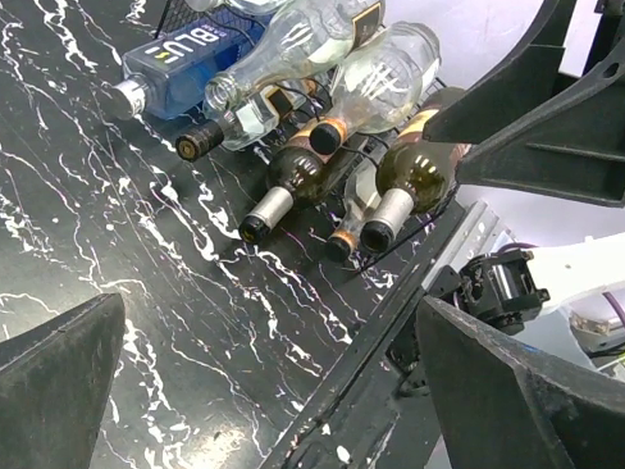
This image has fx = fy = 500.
1. If the camera were rotated 180 degrees about its viewing axis, would the blue bottle @ (167, 72) appear to the left of the gripper? Return JSON.
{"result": "no"}
2. If the image were rotated a full 360 degrees, which side would the blue bottle @ (167, 72) be on, left or right? Return JSON.
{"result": "left"}
3. Which half of the photo would you search to find the black cap @ (206, 136), right or left? Return JSON.
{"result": "left"}
4. Is the black cap @ (206, 136) closer to the image's left edge than to its right edge? Return JSON.
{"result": "yes"}
